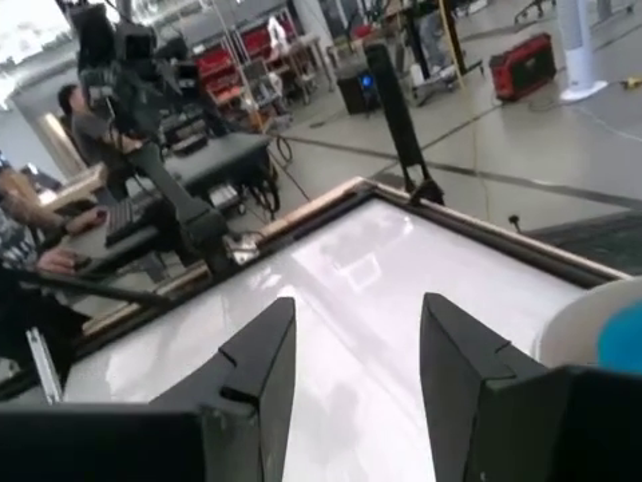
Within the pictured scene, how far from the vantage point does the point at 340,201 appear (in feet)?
3.320

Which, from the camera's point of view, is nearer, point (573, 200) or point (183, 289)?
point (183, 289)

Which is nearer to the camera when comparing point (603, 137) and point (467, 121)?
point (603, 137)

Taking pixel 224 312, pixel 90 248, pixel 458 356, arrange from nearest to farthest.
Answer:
pixel 458 356 → pixel 224 312 → pixel 90 248

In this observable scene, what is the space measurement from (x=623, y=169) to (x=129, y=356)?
2605 millimetres

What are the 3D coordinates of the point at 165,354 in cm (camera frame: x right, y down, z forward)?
(-28.0, 20.3, 75.3)

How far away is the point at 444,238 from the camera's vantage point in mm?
734

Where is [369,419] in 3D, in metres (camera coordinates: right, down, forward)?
(0.051, 0.190, 0.463)

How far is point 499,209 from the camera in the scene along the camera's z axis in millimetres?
2498

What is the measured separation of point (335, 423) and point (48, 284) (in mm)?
637

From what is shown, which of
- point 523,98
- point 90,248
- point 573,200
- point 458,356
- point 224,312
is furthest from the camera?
point 523,98

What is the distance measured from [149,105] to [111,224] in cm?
86.2

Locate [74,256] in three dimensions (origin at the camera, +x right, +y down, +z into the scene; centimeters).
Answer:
(-69.6, 4.3, 116.3)

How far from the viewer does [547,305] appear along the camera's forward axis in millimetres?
520

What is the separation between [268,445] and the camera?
0.222 feet

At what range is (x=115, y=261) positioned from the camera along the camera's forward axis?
1195mm

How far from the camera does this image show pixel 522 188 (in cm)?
260.9

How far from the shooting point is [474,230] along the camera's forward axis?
70.5 cm

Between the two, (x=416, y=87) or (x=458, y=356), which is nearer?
(x=458, y=356)

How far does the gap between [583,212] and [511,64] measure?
1994 millimetres

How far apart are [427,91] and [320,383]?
4701mm

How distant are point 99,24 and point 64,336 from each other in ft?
1.988

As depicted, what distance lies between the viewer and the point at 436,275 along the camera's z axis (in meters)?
0.656
